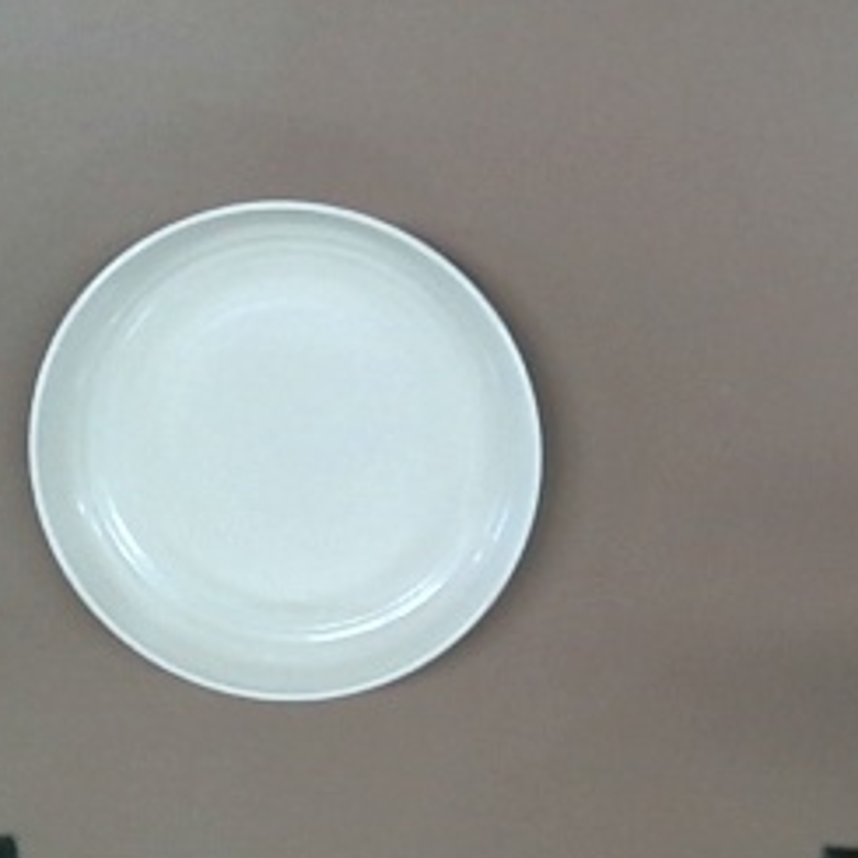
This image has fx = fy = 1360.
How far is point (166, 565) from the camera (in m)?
0.550
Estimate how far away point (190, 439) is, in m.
0.543
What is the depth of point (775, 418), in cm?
54.8
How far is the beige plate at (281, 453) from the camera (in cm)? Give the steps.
True size ≈ 19.9 cm
Edges: (104, 270), (465, 632)
Apparent size = √((465 − 104)² + (632 − 270)²) = 511 px
Distance = focal length × true size / apparent size = 1360 × 19.9 / 511 = 53.0 cm
